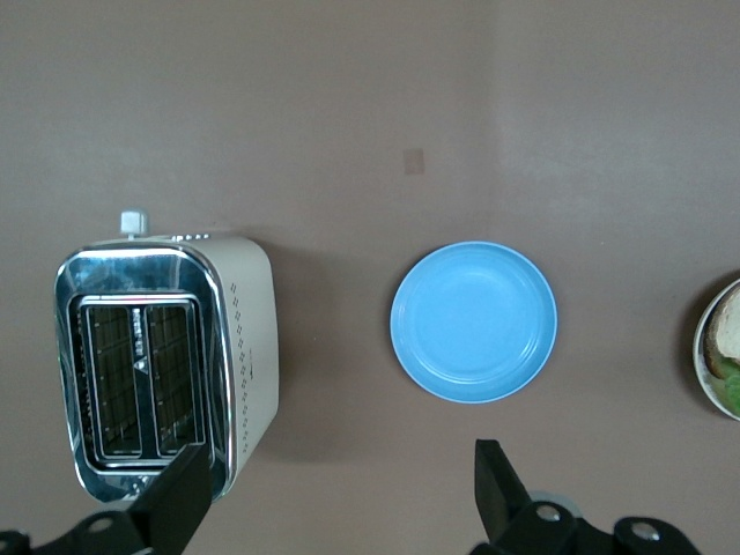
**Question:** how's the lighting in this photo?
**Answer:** a bit dim, with soft shadows

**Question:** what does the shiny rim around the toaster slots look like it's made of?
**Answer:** it looks like polished metal, maybe chrome.

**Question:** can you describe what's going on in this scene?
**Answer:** a two-slot toaster and an empty blue plate sit on a plain brownish-grey surface, with part of a sandwich on a dish at the right edge. two black gripper fingers reach in from the bottom of the view.

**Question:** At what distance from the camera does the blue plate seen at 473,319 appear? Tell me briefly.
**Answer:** Somewhere near 554 mm.

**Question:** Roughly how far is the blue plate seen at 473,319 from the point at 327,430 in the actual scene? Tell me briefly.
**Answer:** Roughly 238 mm.

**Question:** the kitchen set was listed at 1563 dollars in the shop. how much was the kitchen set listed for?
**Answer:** it was listed at 1563 dollars.

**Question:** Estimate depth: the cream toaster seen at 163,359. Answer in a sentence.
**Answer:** I'd estimate 400 mm.

